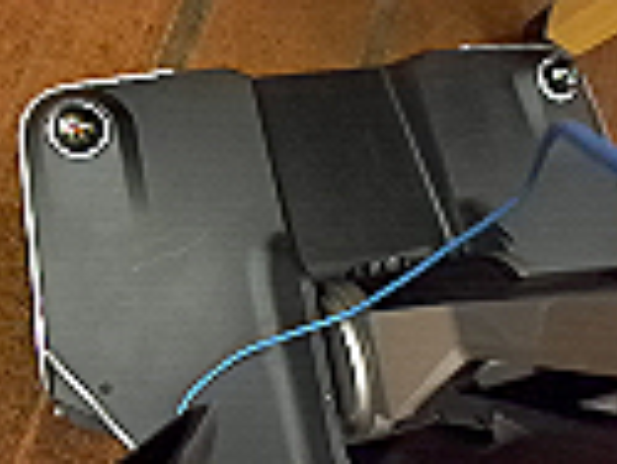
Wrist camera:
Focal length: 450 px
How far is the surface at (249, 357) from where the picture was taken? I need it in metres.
0.383 m
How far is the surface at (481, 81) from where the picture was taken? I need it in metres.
0.533 m
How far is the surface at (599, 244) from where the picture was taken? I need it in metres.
0.533 m
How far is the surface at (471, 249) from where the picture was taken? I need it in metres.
0.476 m
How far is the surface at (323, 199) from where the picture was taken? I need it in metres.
0.480 m
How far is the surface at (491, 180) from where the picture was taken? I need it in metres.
0.507 m
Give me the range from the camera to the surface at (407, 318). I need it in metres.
0.287 m
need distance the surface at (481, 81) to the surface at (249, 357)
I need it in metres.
0.407 m
